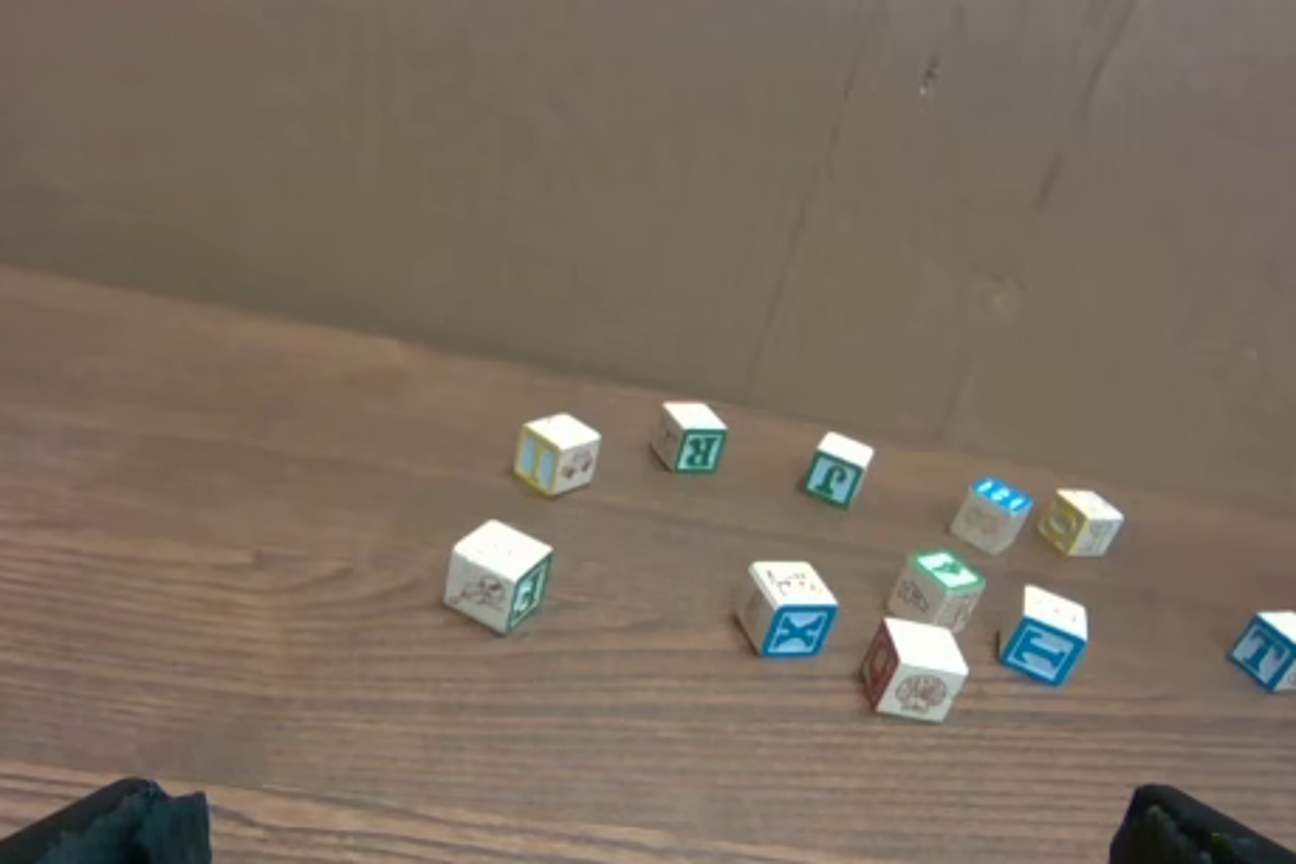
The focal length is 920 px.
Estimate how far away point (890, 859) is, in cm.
31.8
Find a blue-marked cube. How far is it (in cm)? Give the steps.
Position in the image: (1048, 636)
Edges: (1026, 674), (1064, 599)
Size in pixels = √((1064 - 1026)² + (674 - 599)²) = 84 px
Actual size ≈ 4.0 cm
Depth = focal length × actual size / size in pixels = 920 × 4.0 / 84 = 43.8 cm
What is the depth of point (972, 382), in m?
0.641
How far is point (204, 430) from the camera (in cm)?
45.1
